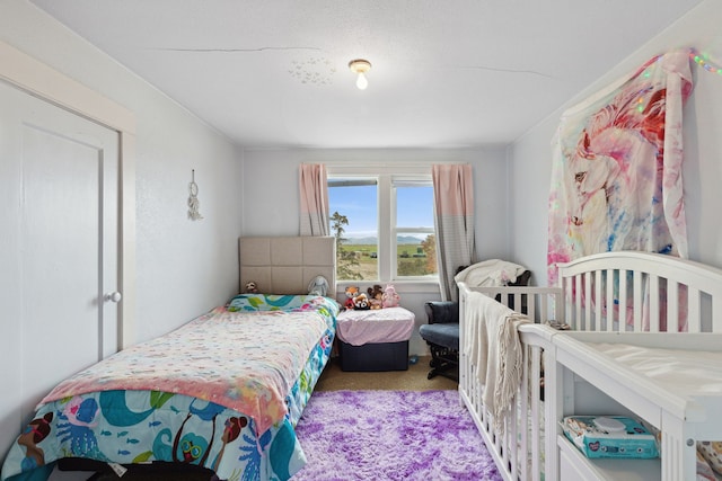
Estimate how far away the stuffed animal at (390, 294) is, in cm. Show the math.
Endpoints: (389, 284), (389, 307)
True span ≈ 25.2 cm
Apparent span = 307 − 284 = 23 px
Focal length ≈ 350 px
Distance from the camera = focal length × true span / apparent span = 350 × 25.2 / 23 = 383.5 cm
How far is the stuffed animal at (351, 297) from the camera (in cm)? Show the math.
Endpoints: (353, 286), (350, 309)
True span ≈ 25.5 cm
Apparent span = √((353 − 350)² + (309 − 286)²) = 23 px
Distance from the camera = focal length × true span / apparent span = 350 × 25.5 / 23 = 388.0 cm
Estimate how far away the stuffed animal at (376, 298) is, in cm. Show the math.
Endpoints: (374, 284), (378, 309)
True span ≈ 27.3 cm
Apparent span = √((378 − 374)² + (309 − 284)²) = 25 px
Distance from the camera = focal length × true span / apparent span = 350 × 27.3 / 25 = 382.2 cm
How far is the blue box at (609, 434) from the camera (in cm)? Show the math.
Endpoints: (565, 437), (655, 437)
True span ≈ 26.8 cm
Apparent span = 655 − 565 = 90 px
Distance from the camera = focal length × true span / apparent span = 350 × 26.8 / 90 = 104.2 cm
